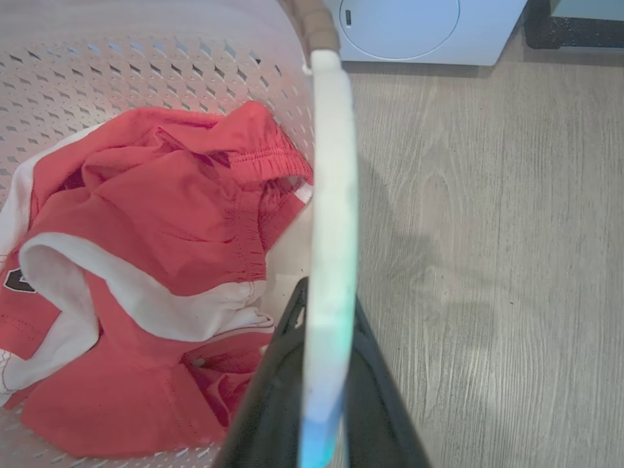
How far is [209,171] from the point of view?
18.3cm

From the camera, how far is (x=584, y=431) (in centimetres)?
29.7

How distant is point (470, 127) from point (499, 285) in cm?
18.2

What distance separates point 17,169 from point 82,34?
0.315 ft

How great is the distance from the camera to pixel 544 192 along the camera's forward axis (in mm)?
342

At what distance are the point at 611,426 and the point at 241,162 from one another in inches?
16.50

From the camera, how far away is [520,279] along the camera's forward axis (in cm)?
33.0

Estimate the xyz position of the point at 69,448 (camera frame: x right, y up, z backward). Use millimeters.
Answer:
(-121, -107, -157)

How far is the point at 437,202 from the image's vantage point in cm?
35.7

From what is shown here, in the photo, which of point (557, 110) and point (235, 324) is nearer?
point (235, 324)

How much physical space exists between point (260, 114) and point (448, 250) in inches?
10.45

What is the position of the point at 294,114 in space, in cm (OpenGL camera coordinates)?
(-0.9, 6.1, -16.4)

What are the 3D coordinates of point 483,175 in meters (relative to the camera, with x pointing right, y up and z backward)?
(0.193, 0.066, -0.355)

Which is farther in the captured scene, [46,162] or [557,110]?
[557,110]

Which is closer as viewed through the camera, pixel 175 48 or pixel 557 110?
pixel 175 48

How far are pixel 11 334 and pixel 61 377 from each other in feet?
0.141

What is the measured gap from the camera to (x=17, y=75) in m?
0.174

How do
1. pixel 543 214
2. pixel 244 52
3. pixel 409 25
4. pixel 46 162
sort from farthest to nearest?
1. pixel 543 214
2. pixel 409 25
3. pixel 46 162
4. pixel 244 52

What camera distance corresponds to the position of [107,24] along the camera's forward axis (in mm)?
151

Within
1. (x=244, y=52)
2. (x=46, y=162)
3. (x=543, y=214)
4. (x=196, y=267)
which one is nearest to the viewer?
(x=244, y=52)

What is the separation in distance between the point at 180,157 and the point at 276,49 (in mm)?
78

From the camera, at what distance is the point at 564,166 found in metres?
0.344

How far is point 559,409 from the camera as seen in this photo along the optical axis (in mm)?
303
